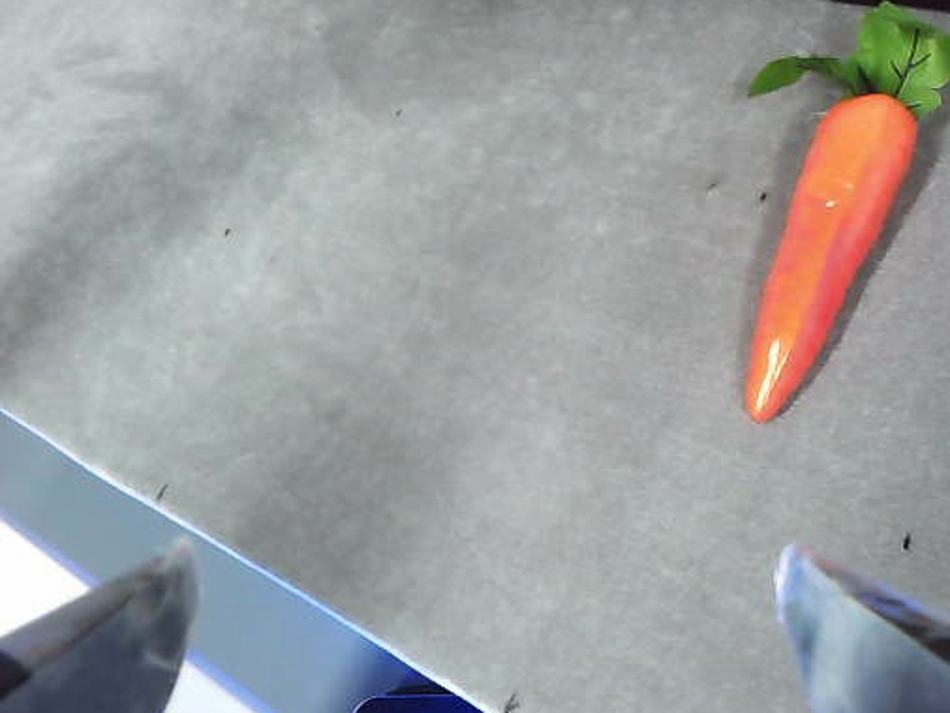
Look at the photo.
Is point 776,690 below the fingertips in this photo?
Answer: Yes.
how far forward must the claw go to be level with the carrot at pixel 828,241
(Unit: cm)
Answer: Close to 22.1 centimetres.
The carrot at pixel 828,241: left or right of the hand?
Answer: Right, no doubt.
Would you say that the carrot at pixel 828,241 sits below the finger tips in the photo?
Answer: No.
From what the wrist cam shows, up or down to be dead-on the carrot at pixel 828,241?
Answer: The gripper should go up.
